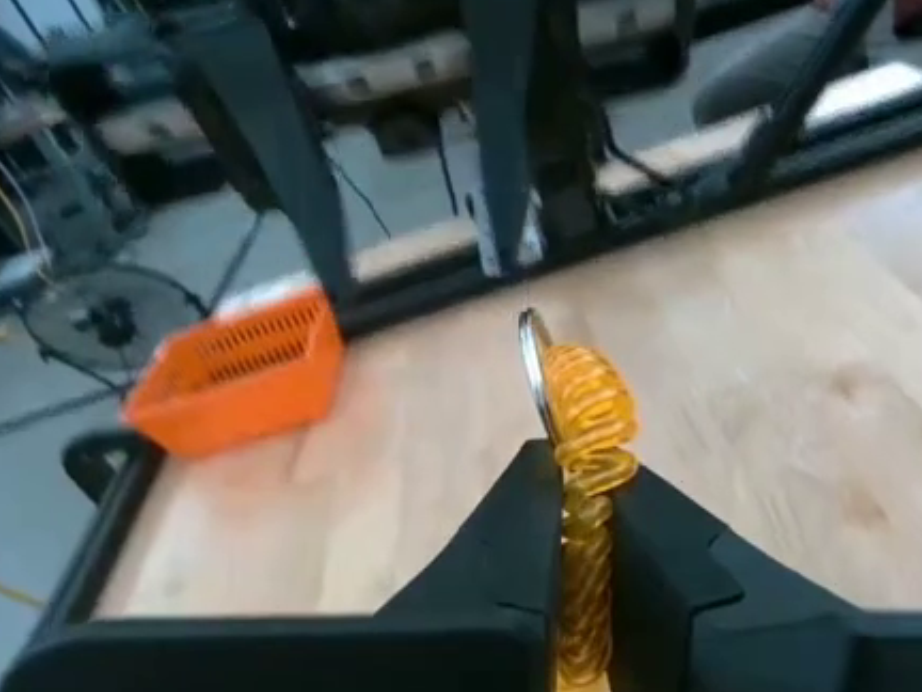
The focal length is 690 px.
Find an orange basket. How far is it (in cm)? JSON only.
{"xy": [267, 351], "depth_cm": 58.4}
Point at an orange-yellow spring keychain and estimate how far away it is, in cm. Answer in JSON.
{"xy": [581, 391], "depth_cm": 9.8}
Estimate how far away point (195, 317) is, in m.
2.37
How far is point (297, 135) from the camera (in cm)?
17.0
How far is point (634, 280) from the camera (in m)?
0.52
